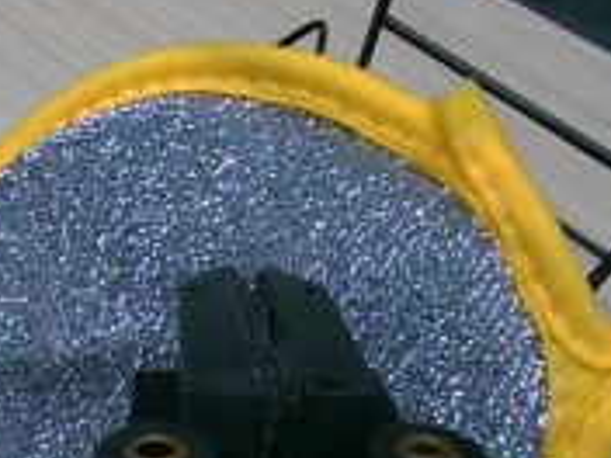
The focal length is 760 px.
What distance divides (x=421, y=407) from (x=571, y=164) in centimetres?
24.1

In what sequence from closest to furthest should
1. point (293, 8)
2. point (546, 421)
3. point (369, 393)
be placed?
1. point (369, 393)
2. point (546, 421)
3. point (293, 8)

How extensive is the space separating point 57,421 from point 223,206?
45 mm

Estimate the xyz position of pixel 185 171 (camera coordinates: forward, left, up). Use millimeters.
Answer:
(129, 21, 10)

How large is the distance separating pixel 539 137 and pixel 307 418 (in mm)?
289

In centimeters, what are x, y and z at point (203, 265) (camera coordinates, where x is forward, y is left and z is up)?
(12.5, 1.7, -0.6)

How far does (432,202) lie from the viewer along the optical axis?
0.413 feet

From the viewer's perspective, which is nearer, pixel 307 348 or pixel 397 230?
pixel 307 348

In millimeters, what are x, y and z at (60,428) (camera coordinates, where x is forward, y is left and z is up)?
(118, 40, -33)

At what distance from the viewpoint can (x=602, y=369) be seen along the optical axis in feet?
0.395

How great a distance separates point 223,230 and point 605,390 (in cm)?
6.3

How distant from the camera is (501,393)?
0.119 metres

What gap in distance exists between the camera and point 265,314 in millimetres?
104

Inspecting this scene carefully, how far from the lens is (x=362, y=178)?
0.420ft

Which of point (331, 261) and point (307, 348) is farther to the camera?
point (331, 261)

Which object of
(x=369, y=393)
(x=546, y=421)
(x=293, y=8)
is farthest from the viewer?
(x=293, y=8)

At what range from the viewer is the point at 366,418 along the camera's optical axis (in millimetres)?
78

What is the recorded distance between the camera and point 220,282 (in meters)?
0.113

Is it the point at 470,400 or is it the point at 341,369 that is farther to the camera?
the point at 470,400

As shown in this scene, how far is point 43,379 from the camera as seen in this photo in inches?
4.71

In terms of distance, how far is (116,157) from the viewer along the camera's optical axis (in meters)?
0.129
